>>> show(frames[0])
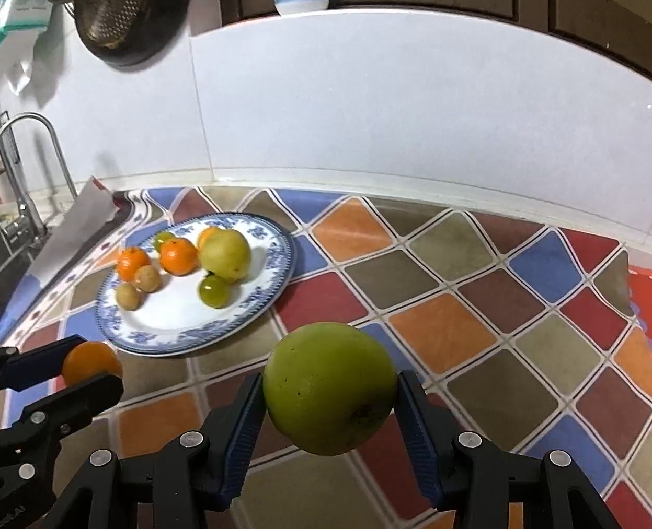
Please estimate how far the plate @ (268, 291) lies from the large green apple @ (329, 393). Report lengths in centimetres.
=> Around 18.5 cm.
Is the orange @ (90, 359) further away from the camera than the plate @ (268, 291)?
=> Nope.
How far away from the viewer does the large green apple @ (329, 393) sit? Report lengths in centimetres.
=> Around 9.4 cm.
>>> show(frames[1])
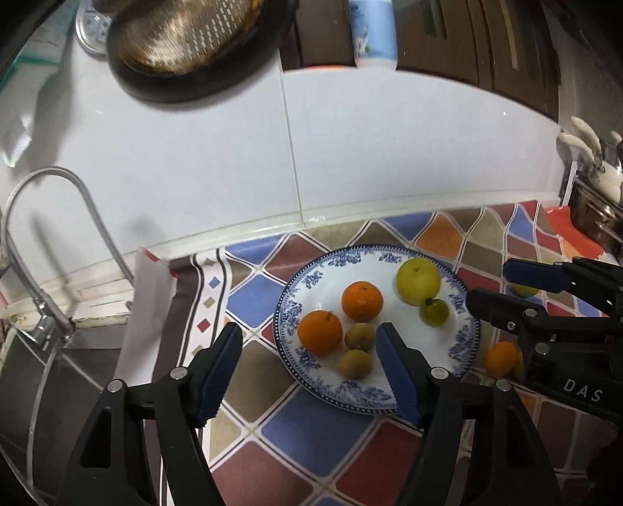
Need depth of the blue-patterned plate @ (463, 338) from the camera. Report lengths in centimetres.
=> Around 19.0 cm.
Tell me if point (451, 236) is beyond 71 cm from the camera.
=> Nope.
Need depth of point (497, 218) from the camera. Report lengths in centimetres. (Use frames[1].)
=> Around 32.1 cm.
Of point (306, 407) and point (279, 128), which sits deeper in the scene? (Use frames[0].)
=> Point (279, 128).
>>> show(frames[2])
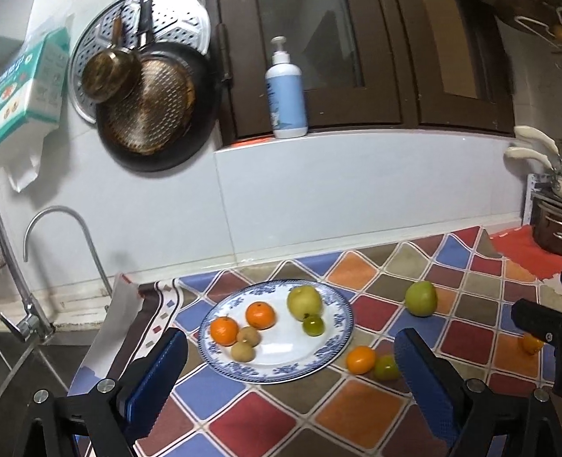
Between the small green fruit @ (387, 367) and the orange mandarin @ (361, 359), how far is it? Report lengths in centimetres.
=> Around 3.0 cm.
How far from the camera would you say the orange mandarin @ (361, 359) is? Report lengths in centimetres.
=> Around 24.7 cm.
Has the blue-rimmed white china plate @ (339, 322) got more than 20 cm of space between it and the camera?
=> Yep.
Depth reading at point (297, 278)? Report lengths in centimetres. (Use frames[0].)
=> Around 30.4 cm.
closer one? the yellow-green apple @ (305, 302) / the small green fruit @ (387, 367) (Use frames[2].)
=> The small green fruit.
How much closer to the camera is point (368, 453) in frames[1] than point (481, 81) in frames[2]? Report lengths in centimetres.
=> 32.4 cm.
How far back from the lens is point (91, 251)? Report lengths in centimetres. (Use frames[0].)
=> Around 38.3 cm.
